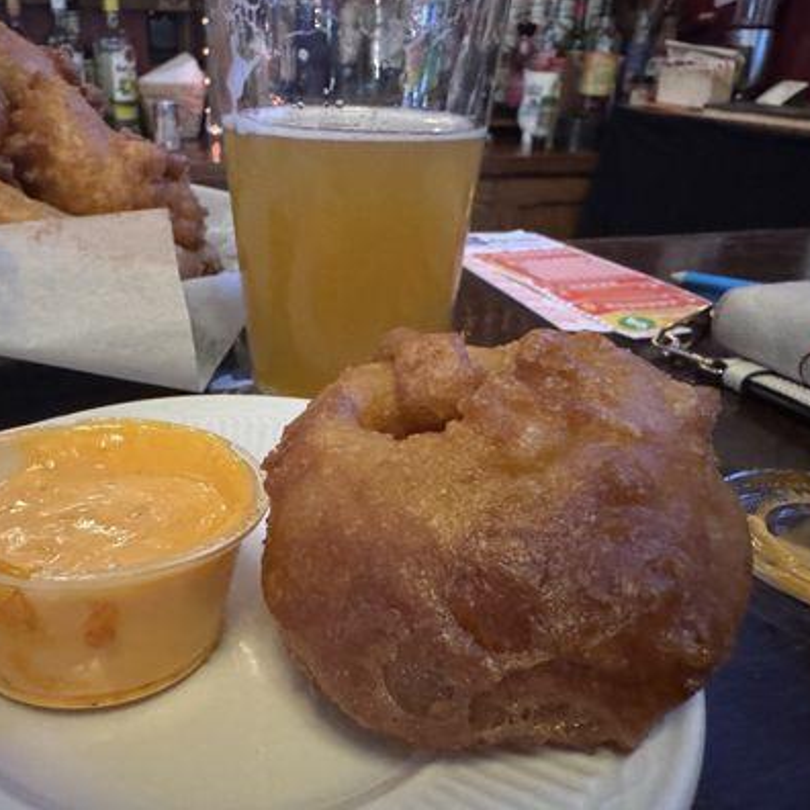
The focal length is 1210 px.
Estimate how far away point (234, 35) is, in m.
0.327
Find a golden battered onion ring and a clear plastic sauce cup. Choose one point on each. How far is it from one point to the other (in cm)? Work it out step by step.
Golden battered onion ring: at (504, 545), depth ~ 21.5 cm
Clear plastic sauce cup: at (86, 588), depth ~ 23.2 cm
Offset across the image ~ 7.9 cm
Depth offset = 23.2 - 21.5 = 1.7 cm
Total distance = sqrt(offset across the image**2 + depth offset**2) = sqrt(7.9**2 + 1.7**2) = 8.1 cm
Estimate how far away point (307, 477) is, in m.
0.232
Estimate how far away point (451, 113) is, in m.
0.340
